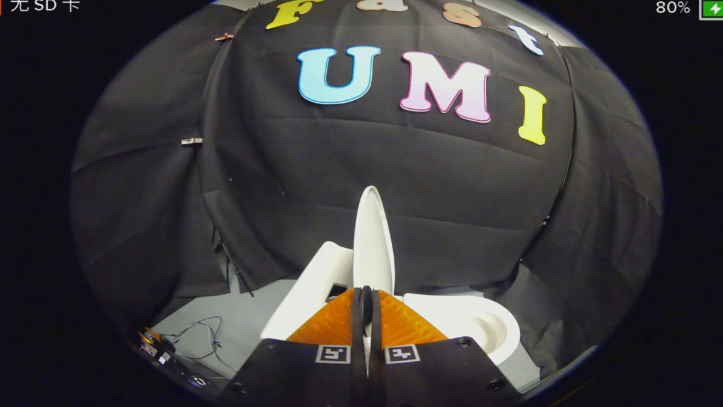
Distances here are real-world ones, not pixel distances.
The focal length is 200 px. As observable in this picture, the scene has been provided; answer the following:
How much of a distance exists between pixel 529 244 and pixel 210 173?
6.096 ft

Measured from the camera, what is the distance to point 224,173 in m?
0.87

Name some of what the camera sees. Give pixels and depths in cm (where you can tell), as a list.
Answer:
- white toilet lid (372, 238)
- grey floor (245, 314): 105.2 cm
- open toilet bowl (479, 325)

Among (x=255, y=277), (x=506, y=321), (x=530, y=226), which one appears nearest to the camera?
(x=506, y=321)

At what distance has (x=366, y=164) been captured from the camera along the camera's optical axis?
78.7cm

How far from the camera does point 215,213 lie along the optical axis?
922 millimetres

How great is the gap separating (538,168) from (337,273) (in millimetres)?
1013

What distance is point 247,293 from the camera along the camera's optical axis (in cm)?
122.0

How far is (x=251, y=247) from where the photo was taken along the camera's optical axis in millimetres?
1088

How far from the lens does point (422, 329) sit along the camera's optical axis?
81 millimetres

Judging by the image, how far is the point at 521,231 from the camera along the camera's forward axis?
839 mm

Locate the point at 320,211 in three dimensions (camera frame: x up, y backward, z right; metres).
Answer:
(-0.041, -0.915, -0.187)

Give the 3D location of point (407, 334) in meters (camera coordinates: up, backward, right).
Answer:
(-0.075, -0.078, 0.022)

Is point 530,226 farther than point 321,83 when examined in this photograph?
Yes

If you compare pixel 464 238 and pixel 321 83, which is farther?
pixel 464 238

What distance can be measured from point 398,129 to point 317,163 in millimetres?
359

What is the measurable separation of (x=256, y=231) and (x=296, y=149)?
0.60 metres

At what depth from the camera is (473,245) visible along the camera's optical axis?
2.981 ft
